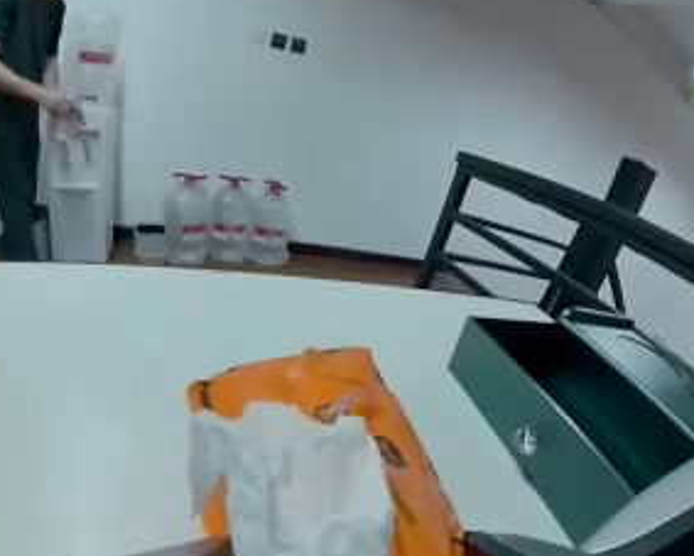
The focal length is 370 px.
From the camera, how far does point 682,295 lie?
9.598ft

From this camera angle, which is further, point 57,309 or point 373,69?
point 373,69

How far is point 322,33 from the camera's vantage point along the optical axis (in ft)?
6.993

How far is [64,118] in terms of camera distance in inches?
58.72

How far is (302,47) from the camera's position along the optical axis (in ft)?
6.993

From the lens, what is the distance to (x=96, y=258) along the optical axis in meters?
1.812

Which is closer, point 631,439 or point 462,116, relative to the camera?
point 631,439

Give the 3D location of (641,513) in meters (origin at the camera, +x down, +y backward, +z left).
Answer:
(0.065, -0.076, -0.088)

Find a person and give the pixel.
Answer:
[33,74]

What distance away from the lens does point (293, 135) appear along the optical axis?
2320 millimetres

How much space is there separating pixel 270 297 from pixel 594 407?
1.068ft

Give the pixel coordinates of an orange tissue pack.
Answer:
(400, 466)

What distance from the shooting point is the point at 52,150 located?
1.524 meters

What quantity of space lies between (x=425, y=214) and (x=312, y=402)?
279.3cm

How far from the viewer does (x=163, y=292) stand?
0.324 metres

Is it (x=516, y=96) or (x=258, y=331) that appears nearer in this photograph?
(x=258, y=331)

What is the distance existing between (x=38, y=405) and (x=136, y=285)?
0.163 m

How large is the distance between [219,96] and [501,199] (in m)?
2.075

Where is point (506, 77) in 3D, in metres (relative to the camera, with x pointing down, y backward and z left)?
(-1.518, -2.523, -1.136)
